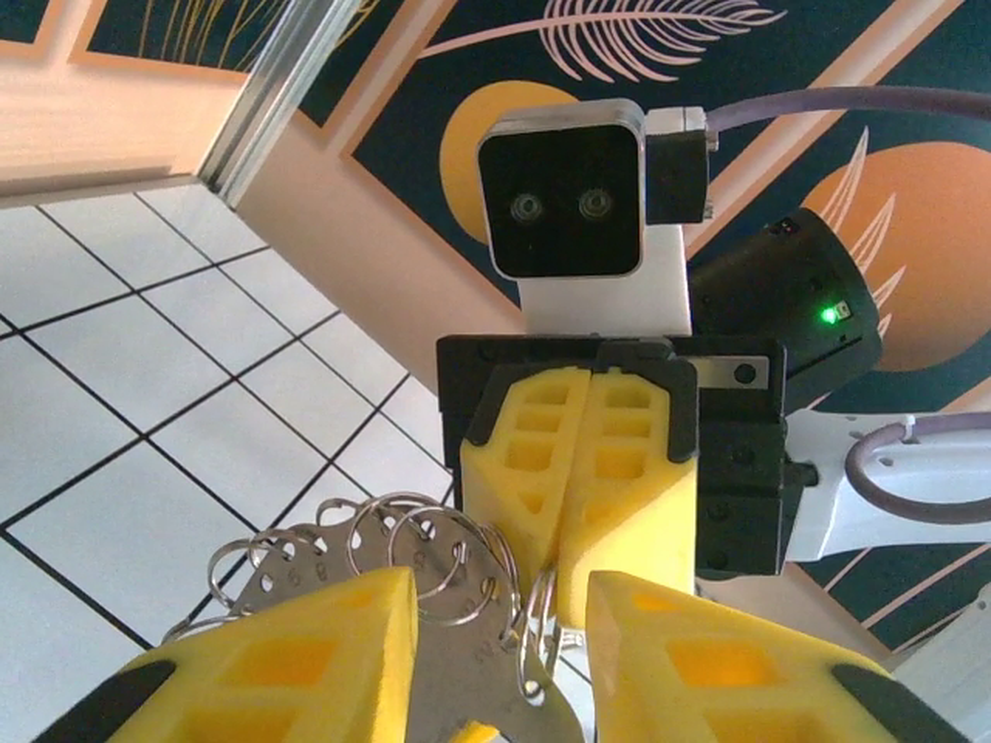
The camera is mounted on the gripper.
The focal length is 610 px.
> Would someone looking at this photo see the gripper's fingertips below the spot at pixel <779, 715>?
No
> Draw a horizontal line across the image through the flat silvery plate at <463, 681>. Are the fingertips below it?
No
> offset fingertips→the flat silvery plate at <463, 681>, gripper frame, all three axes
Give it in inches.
Left 0.3 inches, then down 1.1 inches, then forward 0.2 inches
